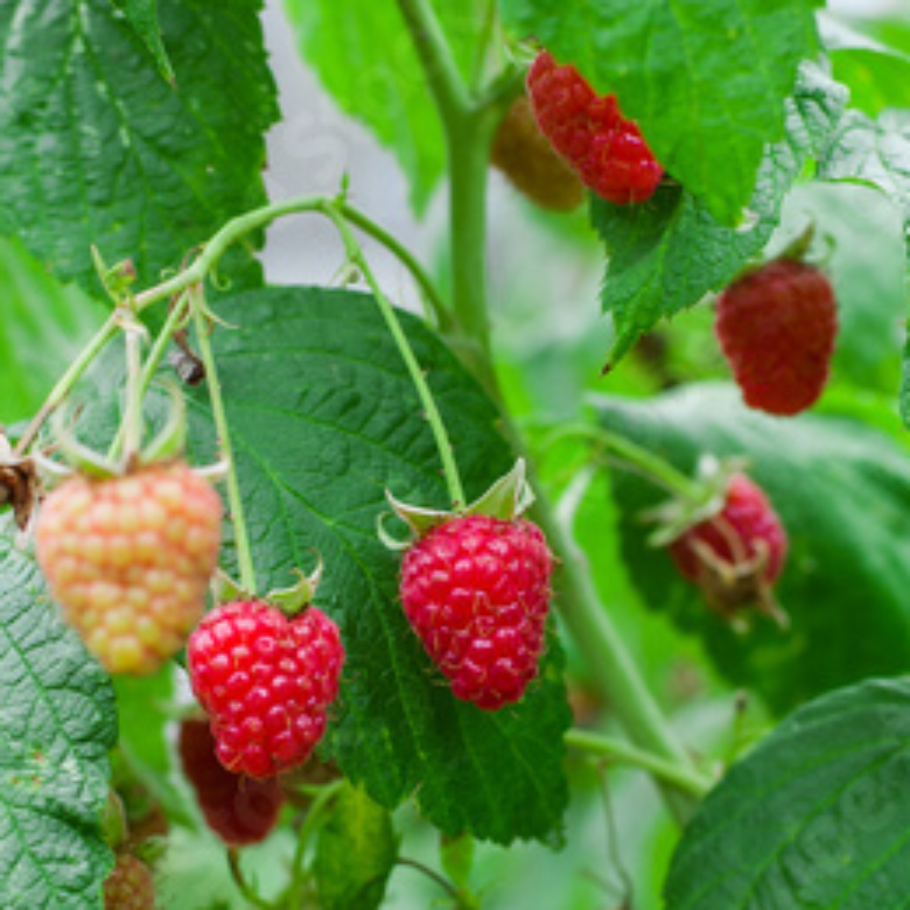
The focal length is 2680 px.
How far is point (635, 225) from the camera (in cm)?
29.1
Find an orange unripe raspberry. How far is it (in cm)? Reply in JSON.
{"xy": [131, 561], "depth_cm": 24.9}
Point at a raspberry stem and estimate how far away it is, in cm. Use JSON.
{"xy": [225, 449], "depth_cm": 27.0}
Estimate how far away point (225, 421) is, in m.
0.311
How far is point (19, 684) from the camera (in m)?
0.297
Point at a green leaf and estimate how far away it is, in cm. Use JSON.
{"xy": [330, 512], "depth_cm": 30.8}
